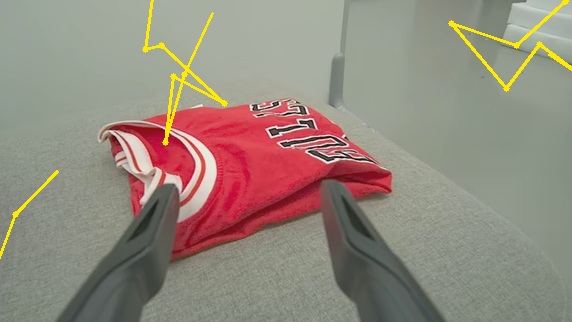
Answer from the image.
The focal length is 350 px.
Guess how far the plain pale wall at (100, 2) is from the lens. 662 mm
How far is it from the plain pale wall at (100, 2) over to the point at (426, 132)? 1101 mm
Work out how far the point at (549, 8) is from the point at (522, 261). 1902 mm
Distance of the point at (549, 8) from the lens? 1708 mm
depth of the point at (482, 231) 292 mm
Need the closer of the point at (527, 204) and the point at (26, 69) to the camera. the point at (26, 69)
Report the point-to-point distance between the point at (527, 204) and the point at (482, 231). 808 mm
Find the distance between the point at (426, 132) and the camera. 1320 mm
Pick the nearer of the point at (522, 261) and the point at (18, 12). the point at (522, 261)
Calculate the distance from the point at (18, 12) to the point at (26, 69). 108 mm
